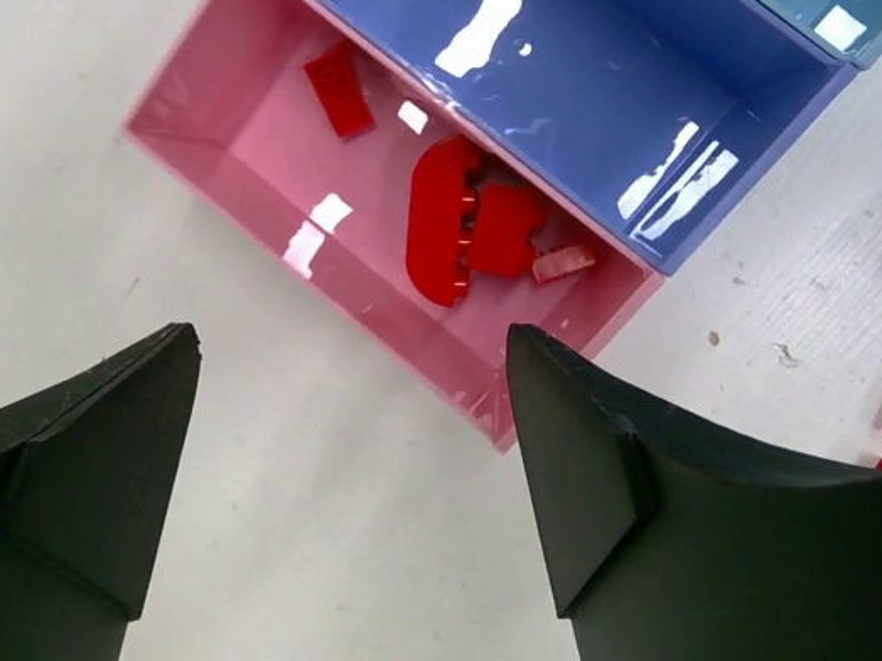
Q: how far left or right do the fingers have to go to be in line with the purple-blue bin at pixel x=553, y=73
Use centimeters. Just the number. Use signs: + is left.
A: -7.7
Q: How far does the camera sit from the purple-blue bin at pixel x=553, y=73, in centimeters? Just the number.
A: 25.7
